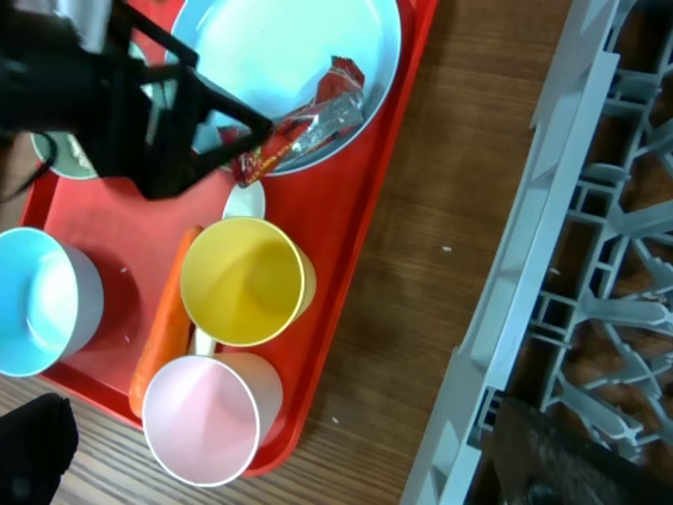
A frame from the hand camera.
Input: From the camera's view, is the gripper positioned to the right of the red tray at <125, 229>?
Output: yes
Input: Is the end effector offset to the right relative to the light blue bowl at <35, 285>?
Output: yes
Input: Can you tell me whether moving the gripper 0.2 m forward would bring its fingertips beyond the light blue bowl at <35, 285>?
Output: no
